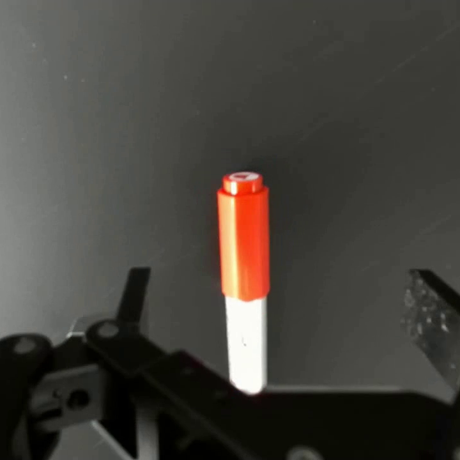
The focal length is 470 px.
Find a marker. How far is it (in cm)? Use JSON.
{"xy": [243, 193], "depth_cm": 17.2}
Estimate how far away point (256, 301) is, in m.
0.189
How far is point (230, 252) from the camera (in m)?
0.181
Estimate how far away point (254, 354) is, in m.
0.199
